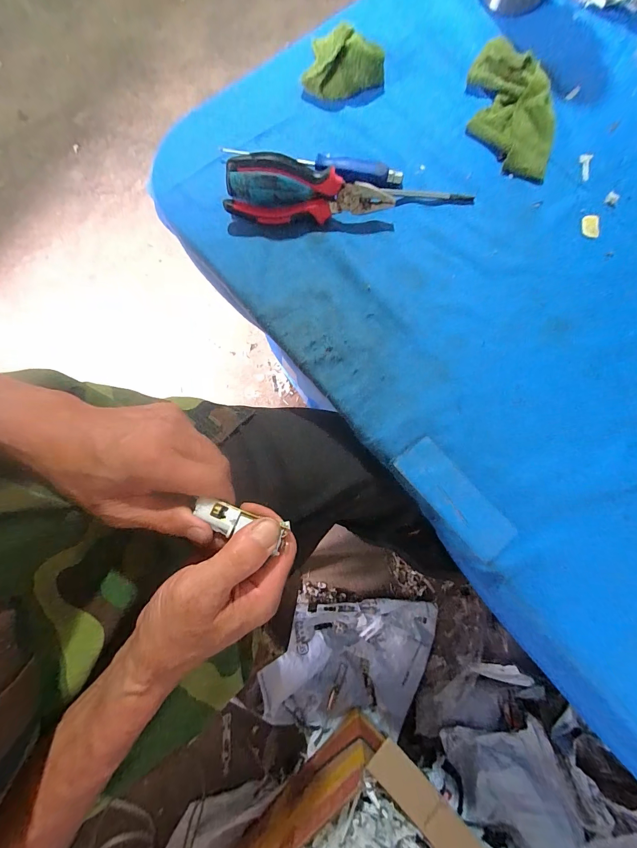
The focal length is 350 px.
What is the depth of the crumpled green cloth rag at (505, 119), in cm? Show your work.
Edges: (508, 40), (506, 174)
Actual size across the line of sight ≈ 14.6 cm
Apparent size = √((508 - 506)² + (174 - 40)²) = 134 px
Depth = focal length · actual size / apparent size = 350 · 14.6 / 134 = 38.1 cm
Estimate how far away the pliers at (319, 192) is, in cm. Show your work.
Edges: (223, 200), (395, 200)
Actual size across the line of sight ≈ 16.9 cm
Apparent size = 395 - 223 = 172 px
Depth = focal length · actual size / apparent size = 350 · 16.9 / 172 = 34.4 cm
